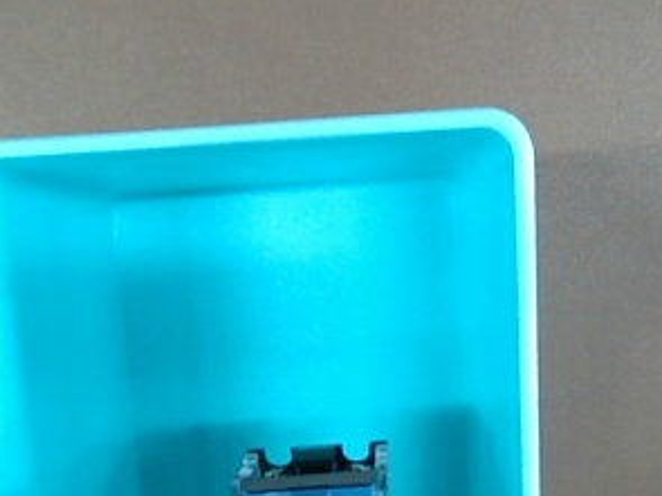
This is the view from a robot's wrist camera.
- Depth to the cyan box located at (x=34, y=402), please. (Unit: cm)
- Estimated at 18.2 cm.
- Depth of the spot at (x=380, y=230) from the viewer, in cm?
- 22.6 cm from the camera.
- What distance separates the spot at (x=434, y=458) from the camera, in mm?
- 227 mm from the camera.
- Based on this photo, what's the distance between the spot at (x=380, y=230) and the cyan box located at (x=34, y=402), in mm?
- Around 94 mm, point to point.
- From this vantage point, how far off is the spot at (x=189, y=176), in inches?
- I'd estimate 7.8 in.
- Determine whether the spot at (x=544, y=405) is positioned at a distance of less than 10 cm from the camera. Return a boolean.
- False
